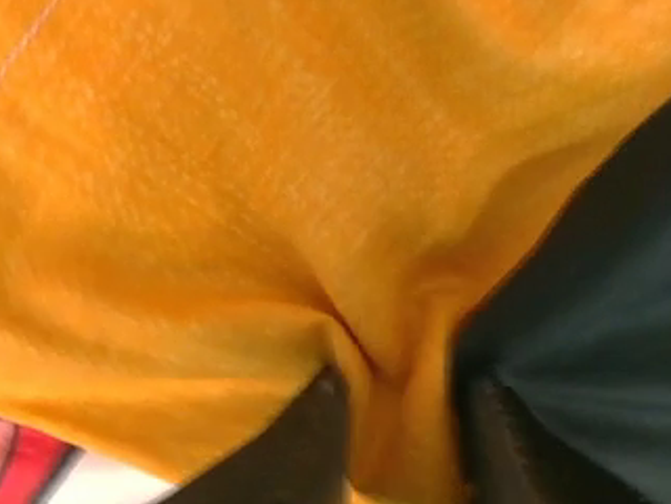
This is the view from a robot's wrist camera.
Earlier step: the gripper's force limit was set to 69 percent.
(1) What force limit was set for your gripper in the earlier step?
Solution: The gripper's force limit was set to 69 percent.
(2) Which is at less depth: the spot at column 124, row 481 or the spot at column 118, row 219?
Solution: spot at column 118, row 219
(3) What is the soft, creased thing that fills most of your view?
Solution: A piece of orange cloth
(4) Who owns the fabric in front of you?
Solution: I can't tell from the photo who owns the fabric.
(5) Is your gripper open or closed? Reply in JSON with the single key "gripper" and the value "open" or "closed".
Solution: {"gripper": "open"}
